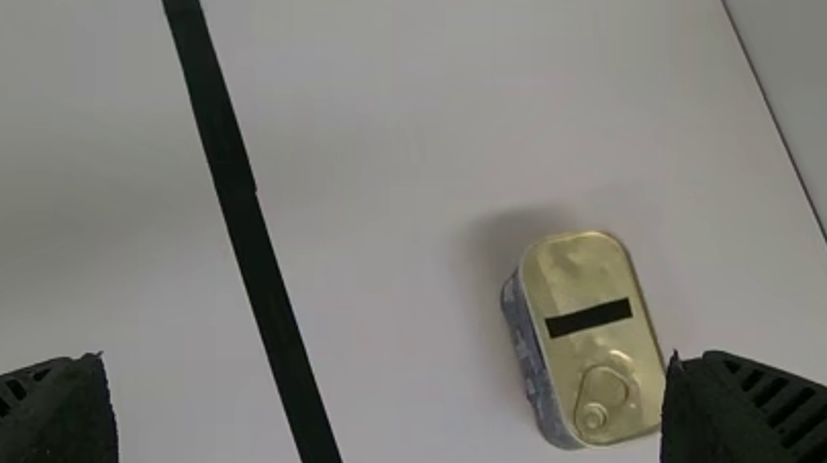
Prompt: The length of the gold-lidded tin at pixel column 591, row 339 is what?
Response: 9.9 centimeters

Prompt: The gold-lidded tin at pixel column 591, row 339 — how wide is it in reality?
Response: 6.7 centimeters

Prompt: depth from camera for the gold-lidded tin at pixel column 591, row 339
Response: 37.0 centimeters

